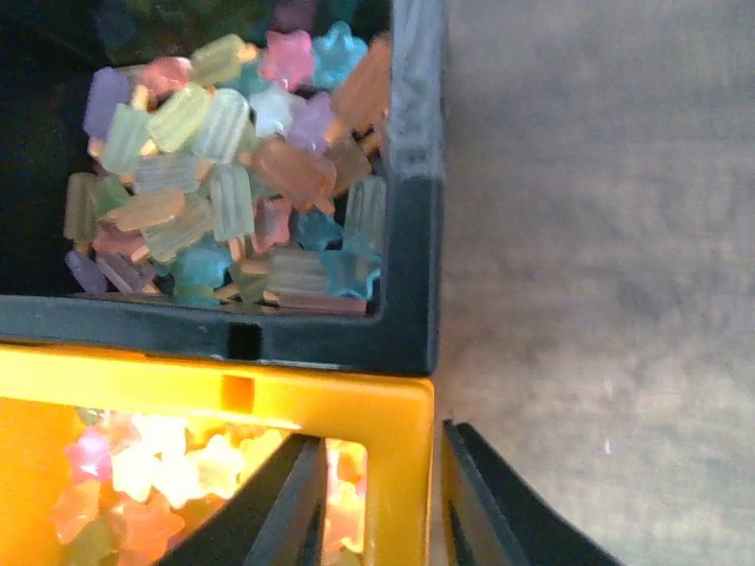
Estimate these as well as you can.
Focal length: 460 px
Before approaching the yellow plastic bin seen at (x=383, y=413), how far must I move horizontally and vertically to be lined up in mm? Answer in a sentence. Lining up the fingers on the yellow plastic bin seen at (x=383, y=413) means moving them 0 mm to the right and 19 mm up.
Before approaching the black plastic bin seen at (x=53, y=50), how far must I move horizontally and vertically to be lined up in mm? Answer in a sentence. Lining up the fingers on the black plastic bin seen at (x=53, y=50) means moving them 130 mm to the left and 79 mm up.
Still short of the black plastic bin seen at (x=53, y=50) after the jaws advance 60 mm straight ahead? yes
